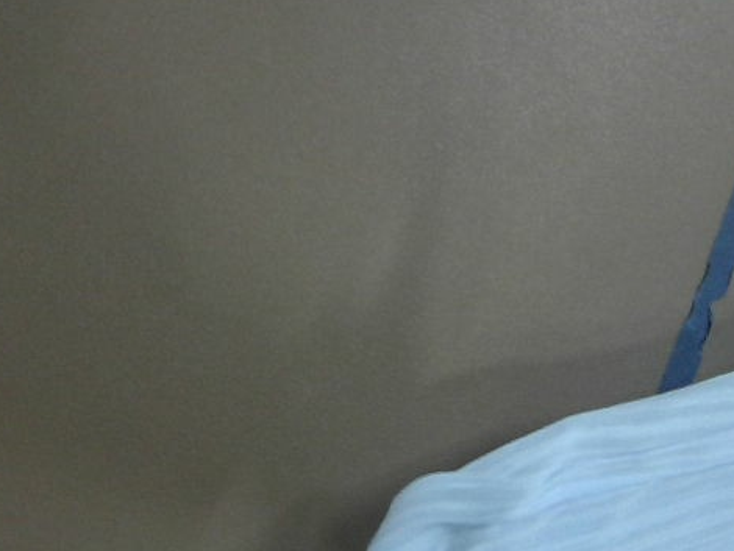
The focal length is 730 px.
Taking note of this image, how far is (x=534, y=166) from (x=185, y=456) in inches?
4.33

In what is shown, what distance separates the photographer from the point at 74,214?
153mm

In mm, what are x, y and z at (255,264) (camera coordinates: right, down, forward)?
(-25, -2, 163)

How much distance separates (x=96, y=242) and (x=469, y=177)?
3.47 inches

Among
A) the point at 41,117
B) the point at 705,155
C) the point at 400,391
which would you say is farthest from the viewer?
the point at 705,155

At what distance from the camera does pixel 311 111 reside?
0.549 ft

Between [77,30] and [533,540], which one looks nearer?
[77,30]

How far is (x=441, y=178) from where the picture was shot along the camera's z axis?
17.8cm

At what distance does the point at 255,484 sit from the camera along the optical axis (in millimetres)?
161

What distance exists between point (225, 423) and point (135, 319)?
0.03m

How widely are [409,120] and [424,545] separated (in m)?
0.10

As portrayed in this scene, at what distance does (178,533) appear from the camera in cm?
15.6

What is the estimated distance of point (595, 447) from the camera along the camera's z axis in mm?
179

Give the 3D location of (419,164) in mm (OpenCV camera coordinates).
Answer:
(13, -27, 175)

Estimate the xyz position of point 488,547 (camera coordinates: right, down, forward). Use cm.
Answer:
(2.9, 6.5, 17.3)

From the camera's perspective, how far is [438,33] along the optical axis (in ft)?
0.59

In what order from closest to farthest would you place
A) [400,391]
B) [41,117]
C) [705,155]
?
[41,117] → [400,391] → [705,155]

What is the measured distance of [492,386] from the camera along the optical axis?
179 millimetres

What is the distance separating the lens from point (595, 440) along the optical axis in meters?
0.18

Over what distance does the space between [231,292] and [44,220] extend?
0.04 meters

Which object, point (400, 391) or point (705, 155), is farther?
point (705, 155)

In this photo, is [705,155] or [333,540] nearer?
[333,540]

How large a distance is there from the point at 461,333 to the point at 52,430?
9.4cm
